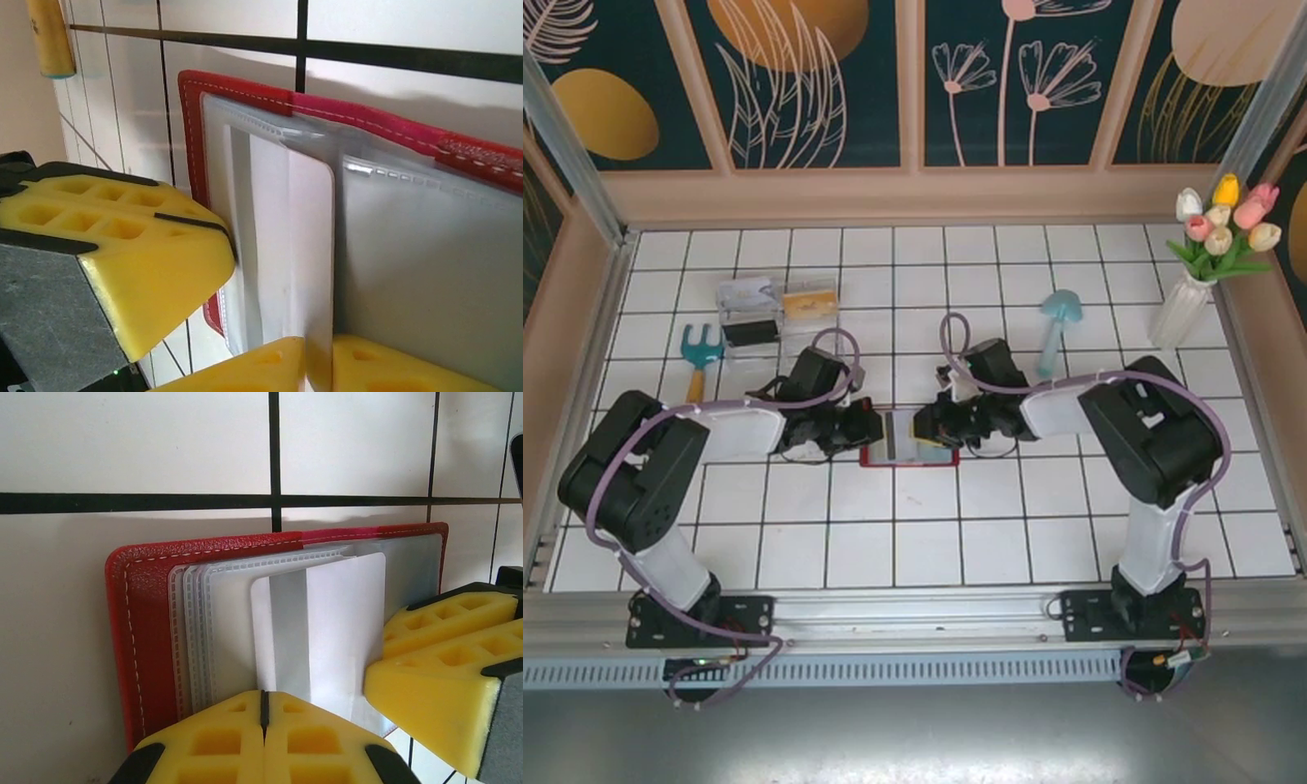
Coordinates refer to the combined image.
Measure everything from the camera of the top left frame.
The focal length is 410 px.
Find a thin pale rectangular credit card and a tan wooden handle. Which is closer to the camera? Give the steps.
Thin pale rectangular credit card: pixel (312, 253), depth ≈ 8.5 cm
Tan wooden handle: pixel (45, 16), depth ≈ 31.7 cm
Depths: 8.5 < 31.7
Closer: thin pale rectangular credit card
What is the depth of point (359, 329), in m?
0.086
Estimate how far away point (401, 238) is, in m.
0.072
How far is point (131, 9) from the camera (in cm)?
19.3
